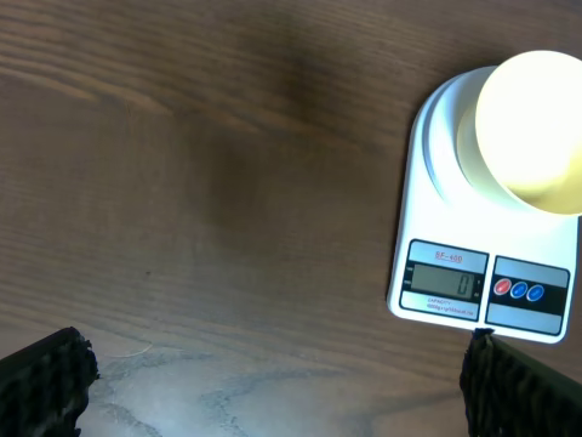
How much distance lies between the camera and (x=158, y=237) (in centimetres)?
30.2

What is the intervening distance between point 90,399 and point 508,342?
0.331m

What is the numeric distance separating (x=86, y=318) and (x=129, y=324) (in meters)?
0.031

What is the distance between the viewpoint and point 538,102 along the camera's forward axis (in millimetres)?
314

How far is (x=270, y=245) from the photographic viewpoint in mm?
314

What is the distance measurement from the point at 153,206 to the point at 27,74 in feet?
0.482

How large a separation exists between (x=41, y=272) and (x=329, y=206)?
225 millimetres

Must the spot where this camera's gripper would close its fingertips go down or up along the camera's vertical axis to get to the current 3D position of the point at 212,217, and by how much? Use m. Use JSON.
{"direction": "up", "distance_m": 0.034}

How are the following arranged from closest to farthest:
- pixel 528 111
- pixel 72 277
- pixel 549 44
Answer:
pixel 72 277, pixel 528 111, pixel 549 44

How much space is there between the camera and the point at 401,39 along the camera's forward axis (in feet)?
1.181

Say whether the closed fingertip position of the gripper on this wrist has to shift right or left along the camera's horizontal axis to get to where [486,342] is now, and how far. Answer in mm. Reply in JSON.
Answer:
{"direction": "right", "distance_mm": 47}

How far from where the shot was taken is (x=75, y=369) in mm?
88

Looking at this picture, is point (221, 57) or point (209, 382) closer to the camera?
point (209, 382)

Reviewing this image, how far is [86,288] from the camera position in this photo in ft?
0.946

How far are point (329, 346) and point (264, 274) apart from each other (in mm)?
75

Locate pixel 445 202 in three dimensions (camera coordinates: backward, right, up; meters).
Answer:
(-0.314, 0.122, 0.013)

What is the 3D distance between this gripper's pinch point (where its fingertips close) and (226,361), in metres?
0.218

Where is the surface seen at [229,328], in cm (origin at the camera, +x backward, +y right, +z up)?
(-29.9, -4.7, -8.4)

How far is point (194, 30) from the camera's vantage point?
0.332m

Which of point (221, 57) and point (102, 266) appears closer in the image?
point (102, 266)

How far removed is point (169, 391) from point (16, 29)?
0.310 m

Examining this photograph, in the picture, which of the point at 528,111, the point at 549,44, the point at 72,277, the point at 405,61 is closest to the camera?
the point at 72,277

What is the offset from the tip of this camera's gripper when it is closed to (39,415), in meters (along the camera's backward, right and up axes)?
(0.020, -0.046, -0.005)

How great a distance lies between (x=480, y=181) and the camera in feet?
0.919

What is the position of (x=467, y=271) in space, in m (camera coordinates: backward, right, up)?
(-0.313, 0.139, -0.042)

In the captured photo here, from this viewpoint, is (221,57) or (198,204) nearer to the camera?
(198,204)

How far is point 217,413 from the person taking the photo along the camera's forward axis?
28.9cm
